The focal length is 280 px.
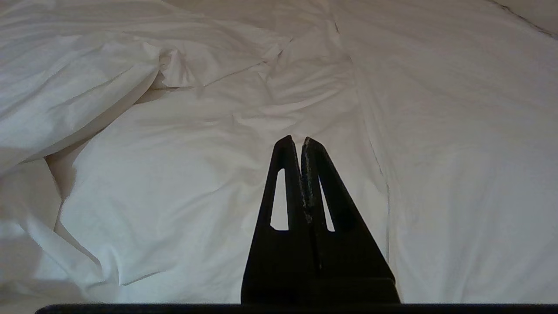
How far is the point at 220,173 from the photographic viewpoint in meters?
0.38

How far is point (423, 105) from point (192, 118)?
0.36 m

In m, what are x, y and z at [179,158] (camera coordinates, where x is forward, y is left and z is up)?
(0.386, 0.140, 0.000)

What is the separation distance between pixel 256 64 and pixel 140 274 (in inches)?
17.82

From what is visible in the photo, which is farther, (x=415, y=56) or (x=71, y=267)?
(x=415, y=56)

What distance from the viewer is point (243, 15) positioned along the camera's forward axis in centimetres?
84.5

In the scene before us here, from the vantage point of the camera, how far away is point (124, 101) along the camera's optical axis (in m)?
0.43

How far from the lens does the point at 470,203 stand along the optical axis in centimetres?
33.3

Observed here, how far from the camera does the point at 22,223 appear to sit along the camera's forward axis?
323 millimetres

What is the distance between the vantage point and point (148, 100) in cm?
48.4

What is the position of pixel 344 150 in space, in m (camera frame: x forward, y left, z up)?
(0.394, -0.088, 0.012)

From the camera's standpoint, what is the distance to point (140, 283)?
360mm

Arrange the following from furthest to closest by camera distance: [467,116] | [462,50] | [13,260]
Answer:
[462,50], [467,116], [13,260]

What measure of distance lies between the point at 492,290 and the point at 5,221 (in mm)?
549

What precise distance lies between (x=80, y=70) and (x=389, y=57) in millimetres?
505

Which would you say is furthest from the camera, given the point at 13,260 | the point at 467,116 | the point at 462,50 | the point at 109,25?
the point at 109,25

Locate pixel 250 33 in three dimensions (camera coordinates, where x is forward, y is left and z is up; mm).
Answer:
(696, 76, 313)

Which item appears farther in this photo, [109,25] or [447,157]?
[109,25]

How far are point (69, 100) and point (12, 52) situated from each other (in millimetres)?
184

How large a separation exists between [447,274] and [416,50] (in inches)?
15.58

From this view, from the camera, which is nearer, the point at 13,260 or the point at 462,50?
the point at 13,260

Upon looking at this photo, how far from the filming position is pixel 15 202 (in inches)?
12.87

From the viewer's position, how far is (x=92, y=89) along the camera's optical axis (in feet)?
1.27
